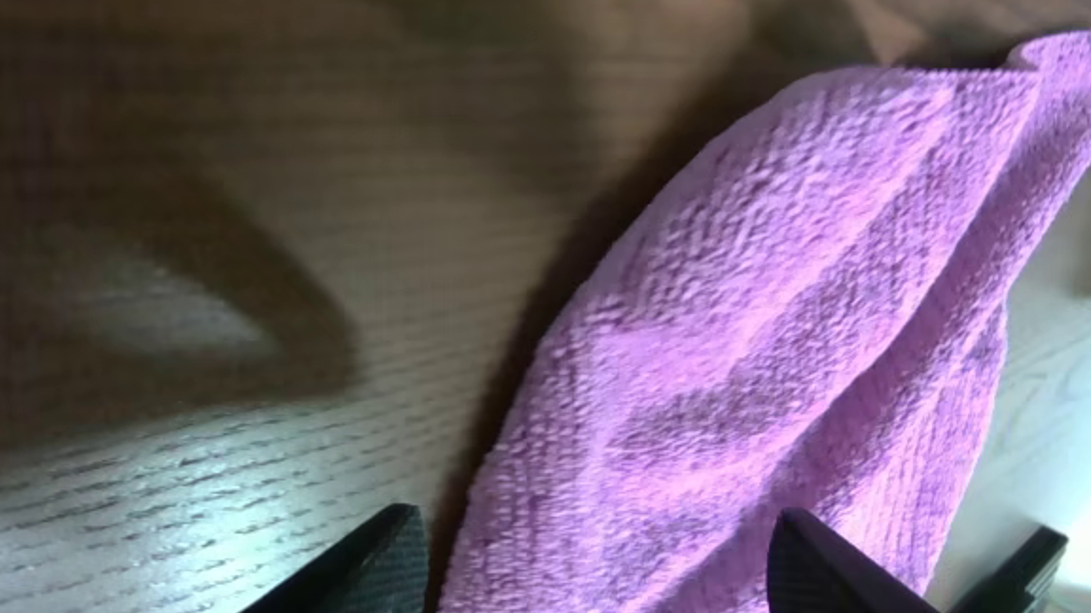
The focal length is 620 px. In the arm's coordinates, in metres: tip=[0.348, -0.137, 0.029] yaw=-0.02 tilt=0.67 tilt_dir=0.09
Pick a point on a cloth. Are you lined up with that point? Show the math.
Cloth: at (769, 356)
Spot straight below the gripper: (456, 417)
Offset right in the image: about 0.084 m
Offset up in the image: about -0.004 m
Image right, in the arm's axes = (cos(yaw), sin(yaw)) = (cos(-0.02), sin(-0.02)) = (1.000, -0.020)
Image up, in the arm's axes = (-sin(yaw), cos(yaw)) = (0.020, 1.000)
Move = offset right * image right + offset up * image up = 0.084 * (1.000, -0.020) + (-0.004) * (0.020, 1.000) = (0.084, -0.006) m
New position = tip + move = (0.348, -0.137) + (0.084, -0.006) = (0.432, -0.143) m
Length of the move = sqrt(0.084^2 + (-0.006)^2) = 0.084 m
Lined up (within 0.02 m)? 0.084 >= 0.02, so no
